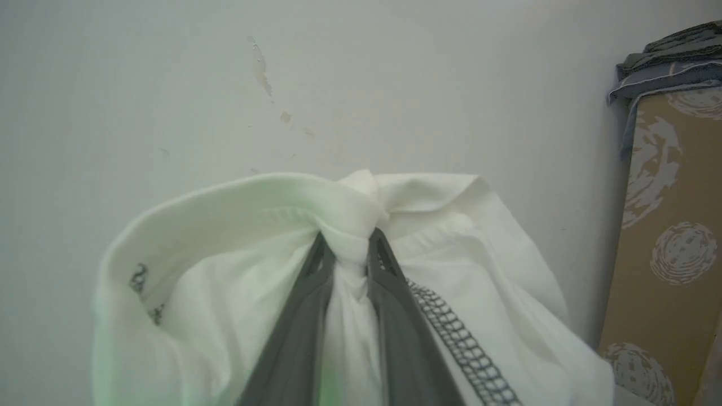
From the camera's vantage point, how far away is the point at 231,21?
207 mm
